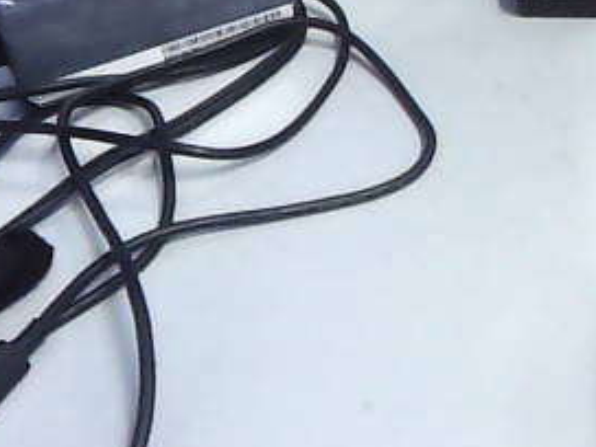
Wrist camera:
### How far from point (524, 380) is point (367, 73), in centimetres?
That's roughly 15.1 centimetres.

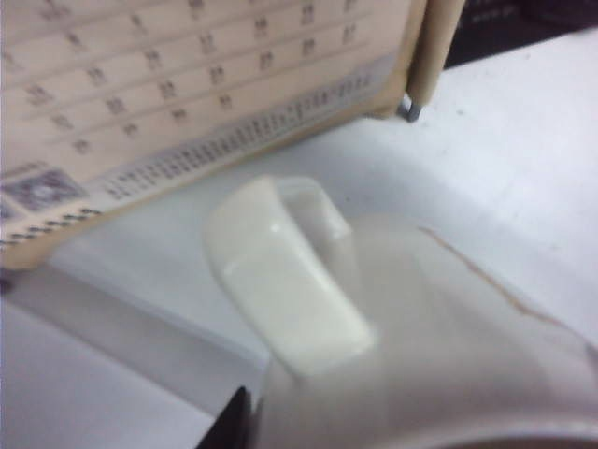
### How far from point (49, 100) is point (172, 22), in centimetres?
That's roughly 3.6 centimetres.

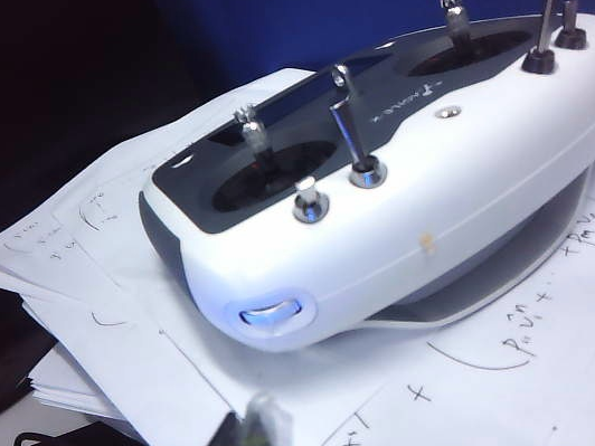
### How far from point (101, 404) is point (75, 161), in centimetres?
That's roughly 26.7 centimetres.

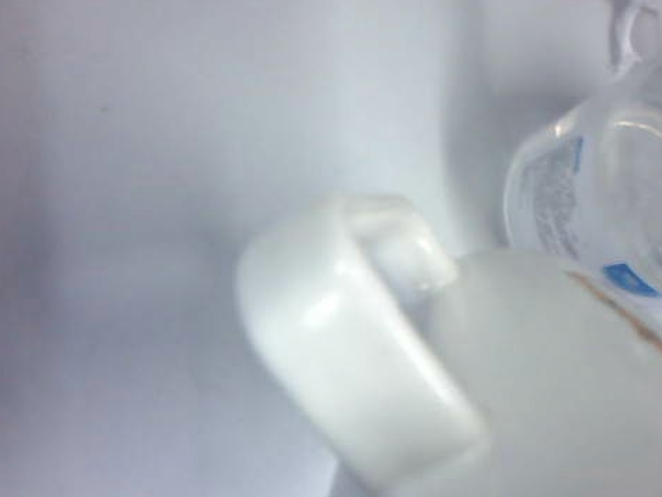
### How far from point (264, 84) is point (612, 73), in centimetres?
That's roughly 15.6 centimetres.

